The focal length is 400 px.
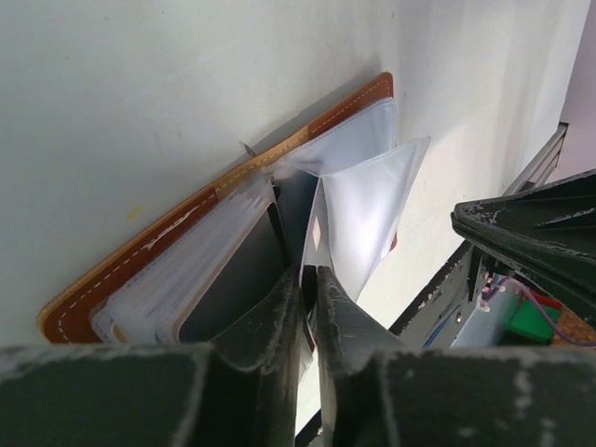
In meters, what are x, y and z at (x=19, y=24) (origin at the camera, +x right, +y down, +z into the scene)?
(-0.054, -0.038, 0.079)

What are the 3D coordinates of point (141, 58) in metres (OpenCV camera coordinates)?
(-0.038, -0.040, 0.098)

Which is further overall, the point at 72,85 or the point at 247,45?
the point at 247,45

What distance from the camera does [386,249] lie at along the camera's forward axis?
0.693 ft

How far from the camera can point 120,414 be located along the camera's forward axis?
1.20 inches

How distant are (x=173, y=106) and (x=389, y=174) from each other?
105 mm

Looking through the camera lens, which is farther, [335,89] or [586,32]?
[586,32]

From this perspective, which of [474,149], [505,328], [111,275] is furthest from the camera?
[505,328]

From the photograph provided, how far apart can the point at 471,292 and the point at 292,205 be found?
13.61 inches

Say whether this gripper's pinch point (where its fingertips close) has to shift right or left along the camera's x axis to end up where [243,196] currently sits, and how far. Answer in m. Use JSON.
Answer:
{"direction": "left", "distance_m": 0.020}

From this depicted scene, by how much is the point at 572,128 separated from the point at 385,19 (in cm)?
63.5

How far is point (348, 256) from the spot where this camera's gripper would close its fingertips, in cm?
4.0

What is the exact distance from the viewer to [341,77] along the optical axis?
0.521 feet

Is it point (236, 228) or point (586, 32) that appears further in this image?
point (586, 32)

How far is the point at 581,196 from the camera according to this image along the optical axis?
7.58 inches

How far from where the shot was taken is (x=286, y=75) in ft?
0.446

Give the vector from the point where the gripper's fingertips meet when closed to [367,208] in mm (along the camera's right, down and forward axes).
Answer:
(28, -25, 30)

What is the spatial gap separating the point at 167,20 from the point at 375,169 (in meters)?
0.103

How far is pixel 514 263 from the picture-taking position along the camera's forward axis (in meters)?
0.191

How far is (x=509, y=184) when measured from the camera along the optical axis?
0.452 m

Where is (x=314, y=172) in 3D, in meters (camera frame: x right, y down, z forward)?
(0.006, -0.019, 0.149)

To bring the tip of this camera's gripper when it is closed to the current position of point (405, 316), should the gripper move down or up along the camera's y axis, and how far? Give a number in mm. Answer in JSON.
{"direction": "down", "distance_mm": 53}

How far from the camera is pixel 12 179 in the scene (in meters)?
0.085

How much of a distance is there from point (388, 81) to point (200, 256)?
0.395 feet

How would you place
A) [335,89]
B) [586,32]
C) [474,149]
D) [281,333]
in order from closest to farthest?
[281,333] < [335,89] < [474,149] < [586,32]

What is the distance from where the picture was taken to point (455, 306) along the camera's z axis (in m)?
0.405

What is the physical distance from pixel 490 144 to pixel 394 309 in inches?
7.01
